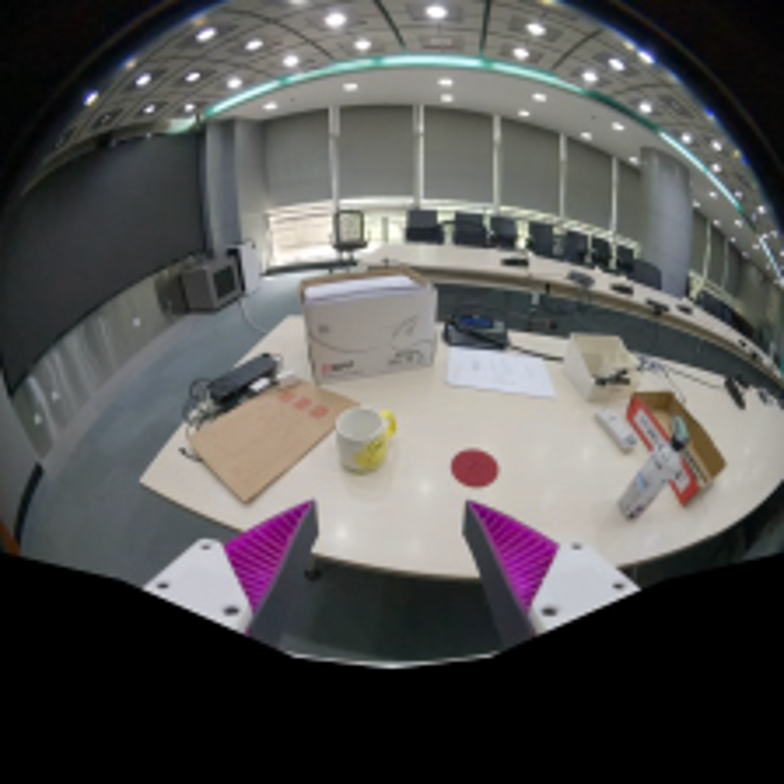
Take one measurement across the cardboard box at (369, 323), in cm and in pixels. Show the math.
Physical span ≈ 29.4 cm
Opposite edges: (310, 331), (431, 315)
Apparent span = √((431 - 310)² + (331 - 315)²) = 122 px
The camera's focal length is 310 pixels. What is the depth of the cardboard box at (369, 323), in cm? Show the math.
Depth = focal length × physical span / apparent span = 310 × 29.4 / 122 = 74.7 cm
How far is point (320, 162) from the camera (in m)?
4.000
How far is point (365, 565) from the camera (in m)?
0.395
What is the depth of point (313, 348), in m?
0.696
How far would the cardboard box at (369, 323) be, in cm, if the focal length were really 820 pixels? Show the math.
Depth = focal length × physical span / apparent span = 820 × 29.4 / 122 = 197.6 cm
